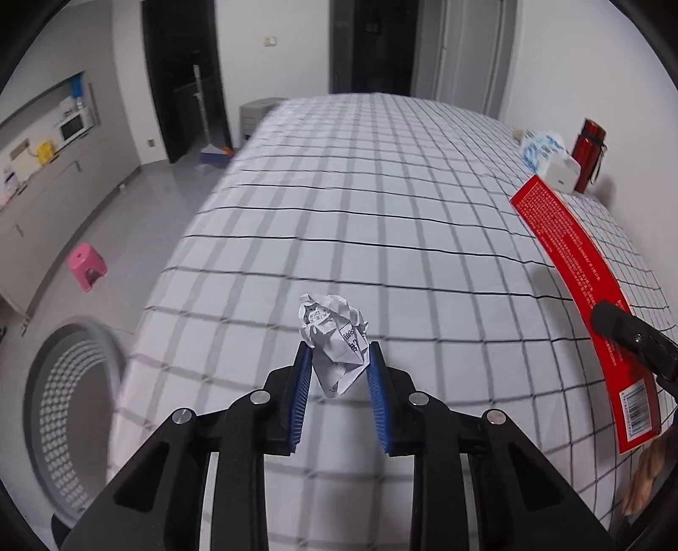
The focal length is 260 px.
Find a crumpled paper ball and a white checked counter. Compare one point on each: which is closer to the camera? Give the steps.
Crumpled paper ball: at (335, 346), depth: about 11.5 cm
White checked counter: at (382, 221), depth: about 25.5 cm
Compare the depths: 11.5 < 25.5
Closer to the camera: crumpled paper ball
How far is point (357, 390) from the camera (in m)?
0.151
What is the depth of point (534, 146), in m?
0.382
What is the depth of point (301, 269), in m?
0.212
